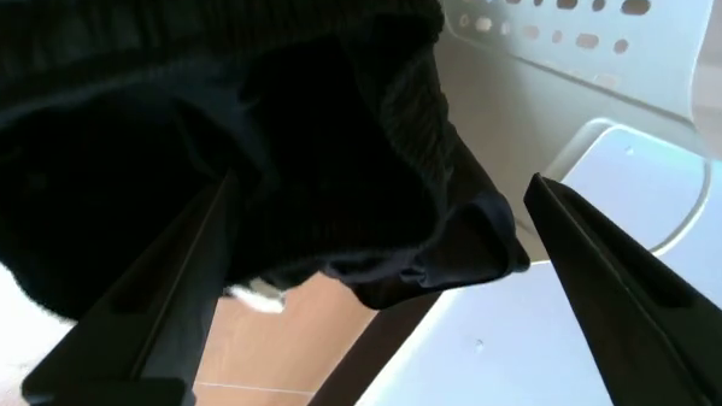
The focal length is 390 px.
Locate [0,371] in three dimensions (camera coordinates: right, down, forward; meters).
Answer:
(-0.482, 0.226, 0.507)

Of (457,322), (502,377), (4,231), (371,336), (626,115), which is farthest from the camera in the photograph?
(371,336)

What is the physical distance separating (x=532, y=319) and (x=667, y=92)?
42.9cm

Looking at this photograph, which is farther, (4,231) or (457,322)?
(457,322)

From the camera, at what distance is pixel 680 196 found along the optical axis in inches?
13.61

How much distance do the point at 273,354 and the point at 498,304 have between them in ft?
1.432

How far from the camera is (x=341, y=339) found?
824 millimetres

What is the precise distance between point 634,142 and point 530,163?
9.5 cm

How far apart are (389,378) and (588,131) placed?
2.025 ft

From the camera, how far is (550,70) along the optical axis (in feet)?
1.394

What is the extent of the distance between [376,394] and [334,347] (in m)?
0.128

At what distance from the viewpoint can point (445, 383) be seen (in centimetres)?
72.1

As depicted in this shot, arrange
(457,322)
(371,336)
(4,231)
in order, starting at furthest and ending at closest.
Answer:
(371,336) → (457,322) → (4,231)

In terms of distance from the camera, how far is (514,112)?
0.439 meters

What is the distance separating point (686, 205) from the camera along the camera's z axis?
0.340m

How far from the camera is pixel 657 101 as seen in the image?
0.357m

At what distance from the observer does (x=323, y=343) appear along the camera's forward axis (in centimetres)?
80.3

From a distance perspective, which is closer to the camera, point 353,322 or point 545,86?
point 545,86

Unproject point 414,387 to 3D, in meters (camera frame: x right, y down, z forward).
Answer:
(0.104, 0.363, 0.761)

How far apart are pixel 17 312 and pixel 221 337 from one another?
0.927 feet

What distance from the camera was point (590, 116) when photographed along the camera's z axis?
398 mm

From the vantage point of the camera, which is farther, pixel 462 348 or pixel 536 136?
pixel 462 348

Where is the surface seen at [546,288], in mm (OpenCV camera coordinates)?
(315, 145, 661)
